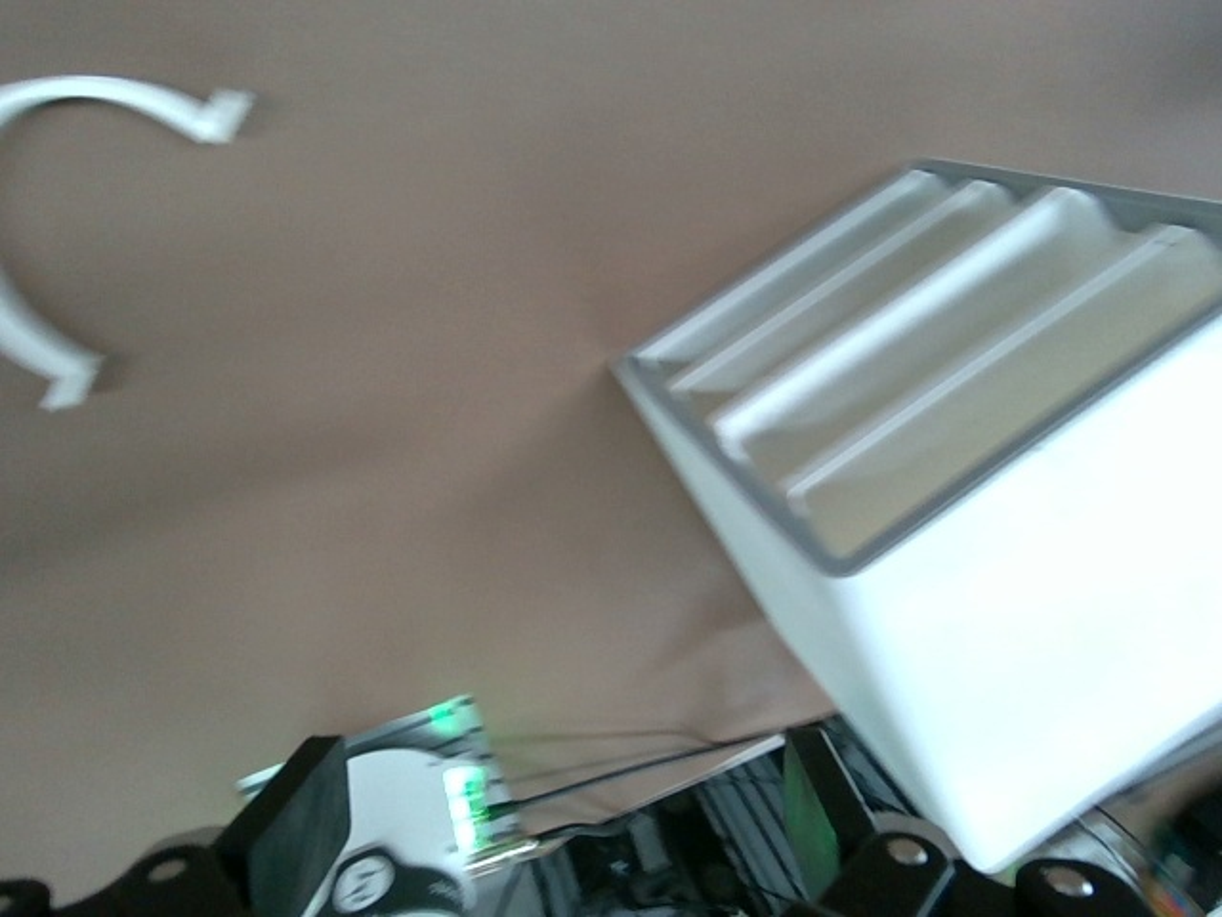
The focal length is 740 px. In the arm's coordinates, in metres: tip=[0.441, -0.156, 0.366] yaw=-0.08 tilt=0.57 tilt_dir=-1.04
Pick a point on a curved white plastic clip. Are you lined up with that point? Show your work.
Curved white plastic clip: pixel (31, 342)
Going straight down, the gripper lands at: (393, 283)
Error right in the picture ≈ -0.193 m
Error up in the picture ≈ -0.002 m
Picture right, in the arm's axes = (cos(yaw), sin(yaw)) = (cos(-0.08), sin(-0.08)) = (0.997, -0.080)
Picture up, in the arm's axes = (-sin(yaw), cos(yaw)) = (0.080, 0.997)
Move = error right × picture right + error up × picture up = -0.193 × (0.997, -0.080) + (-0.002) × (0.080, 0.997) = (-0.193, 0.013) m
New position = tip + move = (0.441, -0.156) + (-0.193, 0.013) = (0.248, -0.143) m
Distance to move = √((-0.193)² + 0.013²) = 0.193 m
Lined up (within 0.02 m)? 0.193 ≥ 0.02, so no
